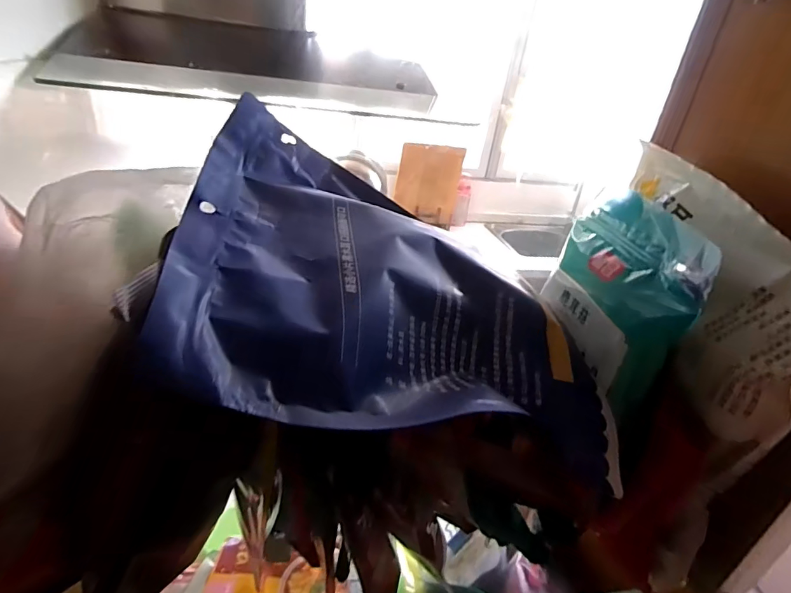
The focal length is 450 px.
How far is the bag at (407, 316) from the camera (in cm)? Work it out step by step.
Edges: (189, 196), (604, 489)
Real size ≈ 32.6 cm
Size in the image = √((604 - 189)² + (489 - 196)²) = 508 px
Depth = focal length · real size / size in the image = 450 · 32.6 / 508 = 28.9 cm
